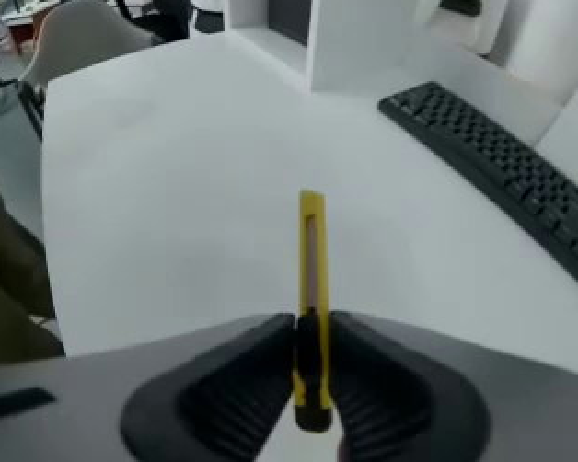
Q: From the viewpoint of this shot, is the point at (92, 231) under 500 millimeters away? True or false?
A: True.
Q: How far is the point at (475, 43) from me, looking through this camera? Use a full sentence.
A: The point at (475, 43) is at a depth of 77.7 centimeters.
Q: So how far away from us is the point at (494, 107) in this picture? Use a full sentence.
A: In camera coordinates, the point at (494, 107) has a depth of 33.7 centimeters.
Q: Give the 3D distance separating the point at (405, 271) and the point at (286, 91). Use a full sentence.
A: The real-world distance between the point at (405, 271) and the point at (286, 91) is approximately 28.8 centimeters.
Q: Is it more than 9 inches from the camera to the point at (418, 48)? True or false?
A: True.
